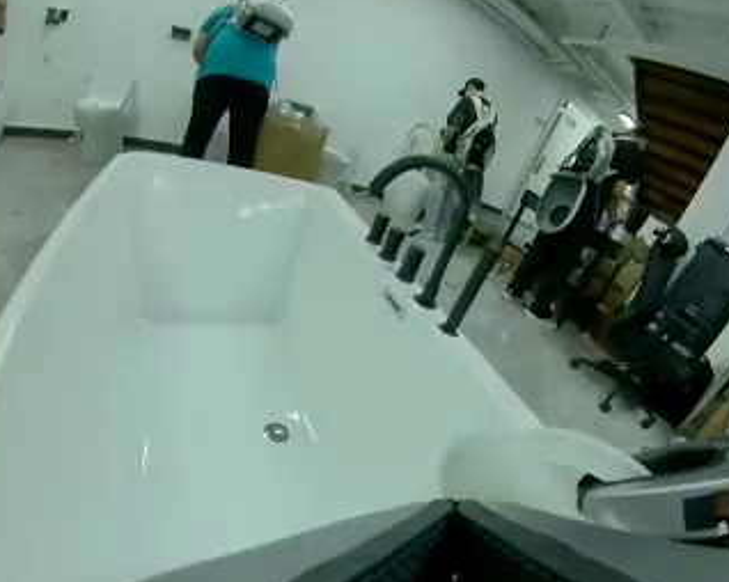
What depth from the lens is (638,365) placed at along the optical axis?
1.66 metres

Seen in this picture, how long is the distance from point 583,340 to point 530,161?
2983mm

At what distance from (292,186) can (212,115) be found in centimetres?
130.3

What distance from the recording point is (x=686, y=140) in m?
2.62

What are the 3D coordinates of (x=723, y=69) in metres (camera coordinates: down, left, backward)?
(-1.962, -2.706, -1.622)

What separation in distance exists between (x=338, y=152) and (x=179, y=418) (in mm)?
3019

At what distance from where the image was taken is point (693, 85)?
2169 millimetres

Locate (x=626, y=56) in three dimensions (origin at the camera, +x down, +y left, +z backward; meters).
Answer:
(-2.524, -2.467, -2.544)

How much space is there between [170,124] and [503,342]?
3.25 m

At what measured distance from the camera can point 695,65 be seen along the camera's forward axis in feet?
6.09

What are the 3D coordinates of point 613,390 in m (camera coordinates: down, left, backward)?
(0.597, -1.500, -1.690)

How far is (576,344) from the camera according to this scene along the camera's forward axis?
2264 mm

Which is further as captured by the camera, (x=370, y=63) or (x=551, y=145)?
(x=551, y=145)

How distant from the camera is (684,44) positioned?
1.87m

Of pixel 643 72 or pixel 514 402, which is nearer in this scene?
pixel 514 402

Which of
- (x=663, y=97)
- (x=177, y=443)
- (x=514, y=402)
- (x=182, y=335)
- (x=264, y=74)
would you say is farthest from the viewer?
(x=663, y=97)

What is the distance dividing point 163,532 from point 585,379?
2.24 meters

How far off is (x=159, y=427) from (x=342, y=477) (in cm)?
45.3

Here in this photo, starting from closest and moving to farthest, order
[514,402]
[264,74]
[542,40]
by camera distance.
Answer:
[514,402]
[264,74]
[542,40]

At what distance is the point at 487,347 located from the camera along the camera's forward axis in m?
1.90

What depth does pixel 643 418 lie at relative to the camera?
5.279ft

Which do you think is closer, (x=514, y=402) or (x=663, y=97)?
(x=514, y=402)

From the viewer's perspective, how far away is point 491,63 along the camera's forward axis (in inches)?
137.94
